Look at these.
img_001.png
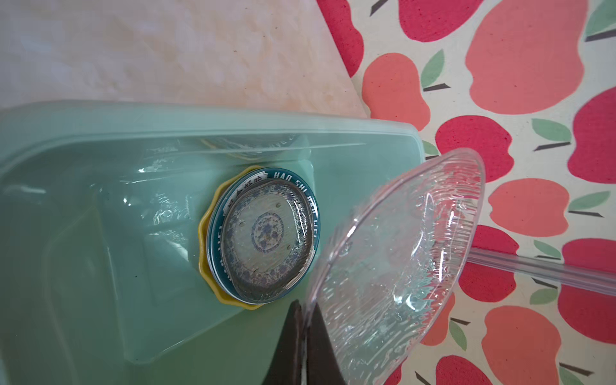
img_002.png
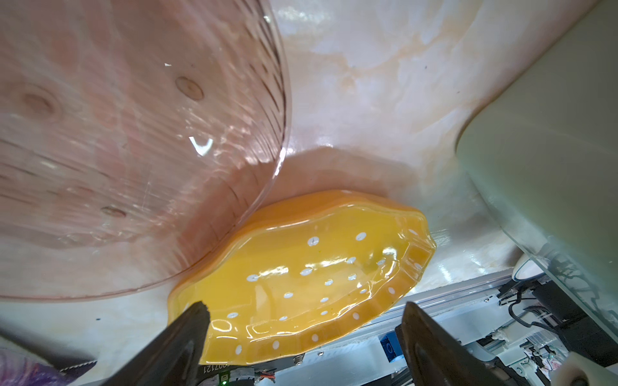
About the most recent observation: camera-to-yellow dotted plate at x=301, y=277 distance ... 6.4 inches
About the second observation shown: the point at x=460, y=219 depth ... 7.9 inches
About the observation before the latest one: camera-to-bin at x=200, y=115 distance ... 4.1 inches
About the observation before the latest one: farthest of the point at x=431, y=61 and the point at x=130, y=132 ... The point at x=431, y=61
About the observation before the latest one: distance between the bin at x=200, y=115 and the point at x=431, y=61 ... 17.9 inches
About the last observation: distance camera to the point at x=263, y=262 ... 5.4 inches
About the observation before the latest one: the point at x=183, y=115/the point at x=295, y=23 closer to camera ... The point at x=183, y=115
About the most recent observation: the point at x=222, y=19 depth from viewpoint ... 2.7 inches
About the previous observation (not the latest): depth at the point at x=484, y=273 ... 25.5 inches
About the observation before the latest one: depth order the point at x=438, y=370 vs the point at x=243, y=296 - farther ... The point at x=438, y=370
